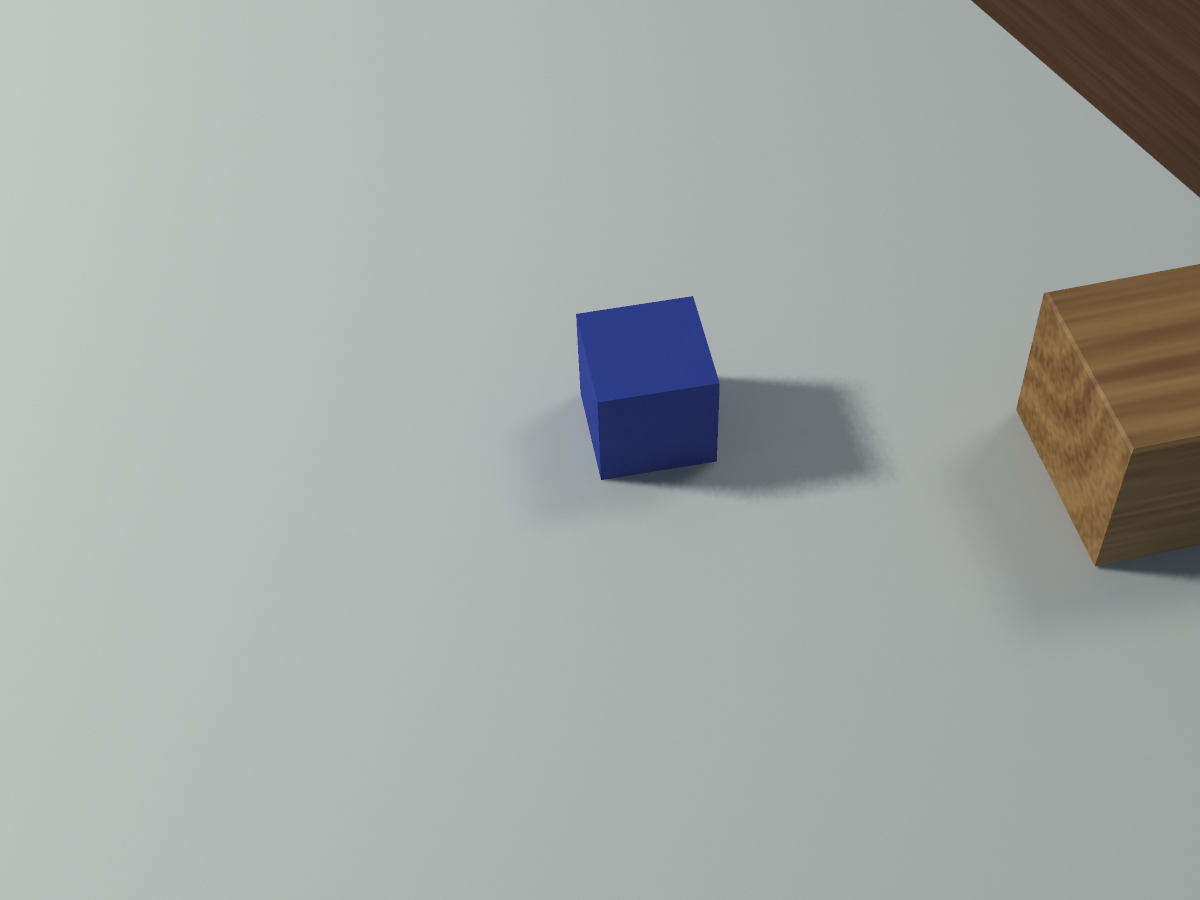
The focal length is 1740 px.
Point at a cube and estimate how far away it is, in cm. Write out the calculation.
Position in the image: (648, 387)
Edge pixels: (636, 305), (663, 469)
Span in the image = sqrt((663 - 636)^2 + (469 - 305)^2) = 166 px
True span ≈ 2.8 cm
Depth = focal length * true span / span in the image = 1740 * 2.8 / 166 = 29.3 cm
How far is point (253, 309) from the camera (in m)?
0.326
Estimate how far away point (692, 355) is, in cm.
28.8
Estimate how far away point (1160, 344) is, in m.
0.274
